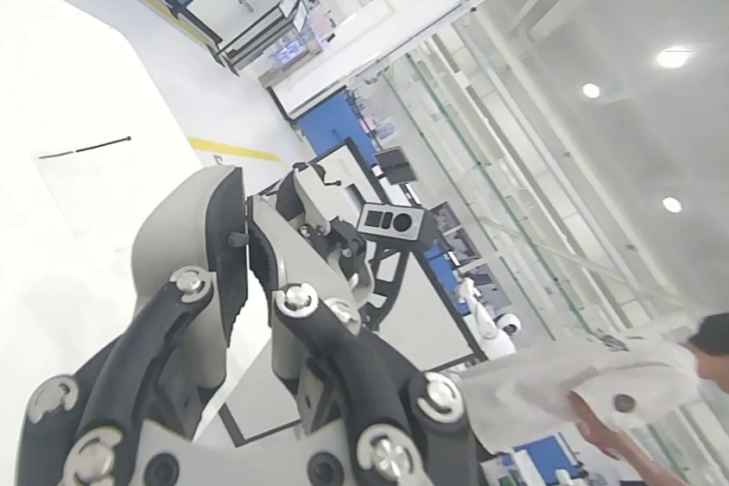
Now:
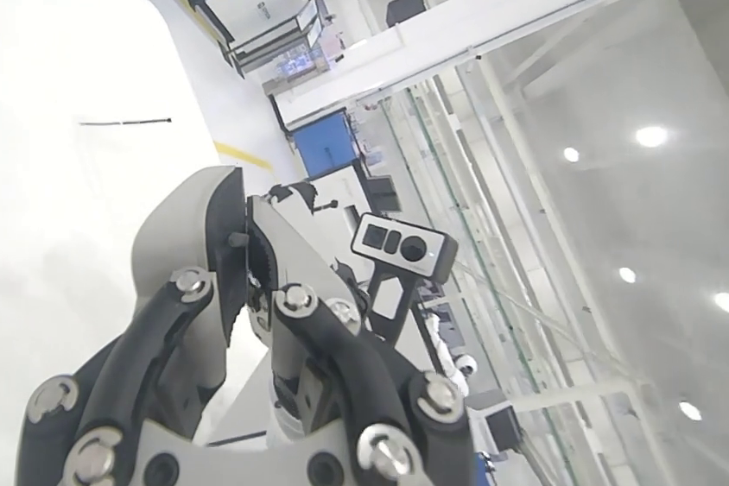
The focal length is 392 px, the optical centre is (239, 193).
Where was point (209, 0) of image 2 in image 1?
[190, 6]
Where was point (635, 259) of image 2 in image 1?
[678, 187]
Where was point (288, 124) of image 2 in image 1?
[291, 113]
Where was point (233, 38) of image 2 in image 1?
[221, 38]
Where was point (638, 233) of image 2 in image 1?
[675, 160]
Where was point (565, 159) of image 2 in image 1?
[585, 96]
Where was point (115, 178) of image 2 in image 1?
[81, 204]
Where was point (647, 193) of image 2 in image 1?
[677, 117]
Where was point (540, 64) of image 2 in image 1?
[542, 3]
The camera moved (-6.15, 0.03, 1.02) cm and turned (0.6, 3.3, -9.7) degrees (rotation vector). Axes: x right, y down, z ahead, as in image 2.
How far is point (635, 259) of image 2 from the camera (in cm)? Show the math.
Match in image 1: (678, 187)
Lens distortion: too large to triangulate
Depth ≈ 357.0 cm
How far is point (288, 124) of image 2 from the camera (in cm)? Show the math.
Match in image 1: (291, 113)
Lens distortion: small
With the camera's turn undone = (291, 113) rotated by (-0.6, -3.3, 9.7) degrees = (280, 126)
Parallax in x = 280 - 288 = -8 px, too small to triangulate
Depth ≈ 402.2 cm
